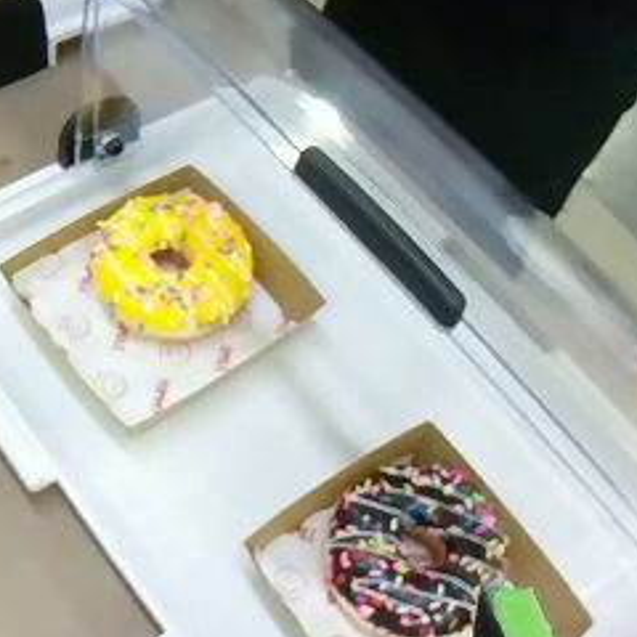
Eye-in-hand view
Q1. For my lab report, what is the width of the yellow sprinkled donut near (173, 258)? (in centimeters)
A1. 9.2

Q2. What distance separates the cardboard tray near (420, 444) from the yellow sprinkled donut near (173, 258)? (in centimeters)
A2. 17.7

